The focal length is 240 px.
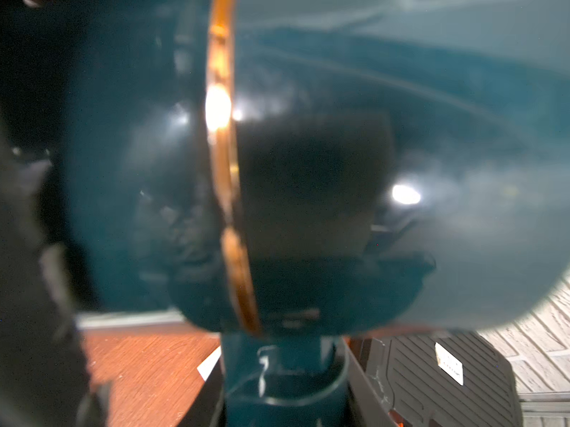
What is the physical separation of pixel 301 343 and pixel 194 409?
30 mm

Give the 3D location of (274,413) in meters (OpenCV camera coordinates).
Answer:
(-0.002, 0.044, 0.057)

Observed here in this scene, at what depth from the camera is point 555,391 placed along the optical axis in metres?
0.522

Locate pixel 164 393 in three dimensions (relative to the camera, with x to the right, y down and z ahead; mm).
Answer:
(-162, 226, 327)

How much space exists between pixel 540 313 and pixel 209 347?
69.3cm

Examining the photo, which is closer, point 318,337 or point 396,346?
point 318,337

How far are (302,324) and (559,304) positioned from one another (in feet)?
2.426

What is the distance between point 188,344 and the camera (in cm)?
36.7

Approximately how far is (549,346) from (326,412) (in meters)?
0.789

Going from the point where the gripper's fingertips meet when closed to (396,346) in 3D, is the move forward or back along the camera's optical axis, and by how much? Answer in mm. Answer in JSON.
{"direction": "forward", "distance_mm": 349}

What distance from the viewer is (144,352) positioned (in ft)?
1.113

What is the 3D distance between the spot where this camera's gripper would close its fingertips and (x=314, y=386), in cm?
4.0

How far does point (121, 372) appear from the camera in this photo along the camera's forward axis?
31.9 cm

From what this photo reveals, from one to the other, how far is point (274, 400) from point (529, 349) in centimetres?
80.6

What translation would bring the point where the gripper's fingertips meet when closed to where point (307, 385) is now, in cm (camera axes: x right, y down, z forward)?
(0.4, -1.1, -3.8)

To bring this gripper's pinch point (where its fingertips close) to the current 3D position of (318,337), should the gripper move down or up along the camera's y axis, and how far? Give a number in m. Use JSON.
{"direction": "up", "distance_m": 0.022}

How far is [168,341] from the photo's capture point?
0.357m

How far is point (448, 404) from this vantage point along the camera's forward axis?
0.432 m

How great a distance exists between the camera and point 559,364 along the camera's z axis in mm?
529

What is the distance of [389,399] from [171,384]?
13.16 inches

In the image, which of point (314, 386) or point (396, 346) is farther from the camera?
point (396, 346)

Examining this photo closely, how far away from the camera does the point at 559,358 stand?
53.0 centimetres

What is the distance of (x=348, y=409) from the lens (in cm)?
6.2

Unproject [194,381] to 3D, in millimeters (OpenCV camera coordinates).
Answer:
(-130, 225, 349)
